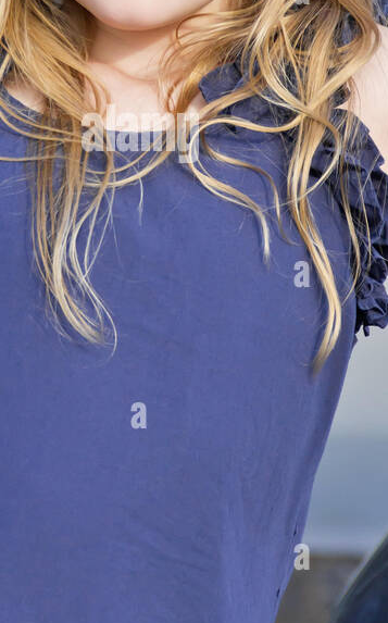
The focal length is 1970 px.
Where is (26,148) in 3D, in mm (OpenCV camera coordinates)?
(-125, -122, 1469)

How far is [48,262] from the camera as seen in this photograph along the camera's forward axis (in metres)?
1.41

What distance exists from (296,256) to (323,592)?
6.00ft

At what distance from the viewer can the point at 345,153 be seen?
144cm

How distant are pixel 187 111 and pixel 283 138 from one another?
0.25 feet

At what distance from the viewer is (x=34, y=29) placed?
1537 mm

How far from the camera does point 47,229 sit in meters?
1.42

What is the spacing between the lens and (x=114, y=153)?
145 centimetres

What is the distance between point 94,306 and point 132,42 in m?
0.25

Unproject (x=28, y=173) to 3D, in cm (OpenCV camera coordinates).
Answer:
(-12, -10, 146)

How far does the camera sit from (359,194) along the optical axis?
1.45 meters

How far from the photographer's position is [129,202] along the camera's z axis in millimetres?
1431

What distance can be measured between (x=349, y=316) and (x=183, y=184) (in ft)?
0.52

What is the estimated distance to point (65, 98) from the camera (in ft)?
4.91

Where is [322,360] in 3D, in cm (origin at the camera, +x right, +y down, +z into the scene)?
(9, 4, 144)

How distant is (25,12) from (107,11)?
0.36 feet

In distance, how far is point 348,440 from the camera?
12.0 ft

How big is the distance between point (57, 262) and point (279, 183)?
0.59ft
